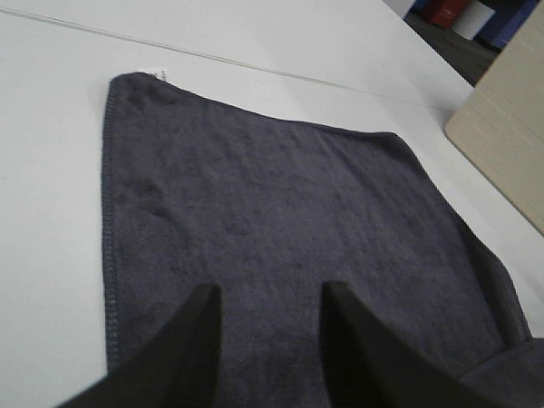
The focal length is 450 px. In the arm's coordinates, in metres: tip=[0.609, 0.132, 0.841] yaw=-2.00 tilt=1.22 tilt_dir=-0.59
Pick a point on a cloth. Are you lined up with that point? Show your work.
Cloth: at (267, 208)
Spot straight below the gripper: below the picture
Offset right in the picture ≈ 0.052 m
Offset up in the picture ≈ 0.170 m
Picture right, in the arm's axes = (cos(yaw), sin(yaw)) = (cos(-2.00), sin(-2.00)) = (-0.416, -0.909)
Picture up, in the arm's axes = (-sin(yaw), cos(yaw)) = (0.909, -0.416)
Move = offset right × picture right + offset up × picture up = 0.052 × (-0.416, -0.909) + 0.170 × (0.909, -0.416) = (0.133, -0.118) m
New position = tip + move = (0.609, 0.132) + (0.133, -0.118) = (0.742, 0.014) m
Length of the move = √(0.133² + (-0.118)²) = 0.178 m
Lined up (within 0.02 m)? 0.178 ≥ 0.02, so no
